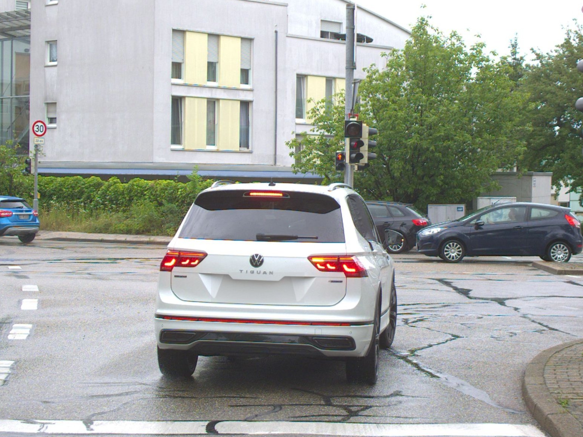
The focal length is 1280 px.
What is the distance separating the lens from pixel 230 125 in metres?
56.1

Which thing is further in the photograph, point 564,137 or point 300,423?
point 564,137

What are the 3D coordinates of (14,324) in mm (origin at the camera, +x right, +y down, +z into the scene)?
(-3176, 1211, 14711)

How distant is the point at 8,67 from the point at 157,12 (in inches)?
571

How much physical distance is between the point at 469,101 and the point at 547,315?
22.9 m

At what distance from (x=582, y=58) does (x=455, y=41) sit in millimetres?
21768

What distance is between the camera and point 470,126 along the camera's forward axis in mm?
39136

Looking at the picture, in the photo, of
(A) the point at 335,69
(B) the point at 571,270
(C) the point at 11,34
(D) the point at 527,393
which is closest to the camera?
(D) the point at 527,393

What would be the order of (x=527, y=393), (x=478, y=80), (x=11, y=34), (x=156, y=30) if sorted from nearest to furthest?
1. (x=527, y=393)
2. (x=478, y=80)
3. (x=156, y=30)
4. (x=11, y=34)

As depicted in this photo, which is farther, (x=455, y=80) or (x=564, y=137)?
(x=564, y=137)

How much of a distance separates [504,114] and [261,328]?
103ft

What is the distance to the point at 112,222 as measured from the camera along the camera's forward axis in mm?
45559

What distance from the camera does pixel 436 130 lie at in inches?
1545

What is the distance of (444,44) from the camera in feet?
131

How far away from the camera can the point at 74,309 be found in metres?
16.3

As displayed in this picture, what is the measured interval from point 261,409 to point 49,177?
139 feet

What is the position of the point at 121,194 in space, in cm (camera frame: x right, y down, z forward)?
(-621, -89, 4693)

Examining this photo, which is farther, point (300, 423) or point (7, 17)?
point (7, 17)

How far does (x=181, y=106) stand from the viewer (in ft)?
177

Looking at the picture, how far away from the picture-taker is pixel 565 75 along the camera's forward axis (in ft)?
199

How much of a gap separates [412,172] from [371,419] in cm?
3054

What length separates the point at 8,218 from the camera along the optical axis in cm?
3981

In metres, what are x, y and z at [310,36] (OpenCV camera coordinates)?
(0.89, -8.39, 59.41)
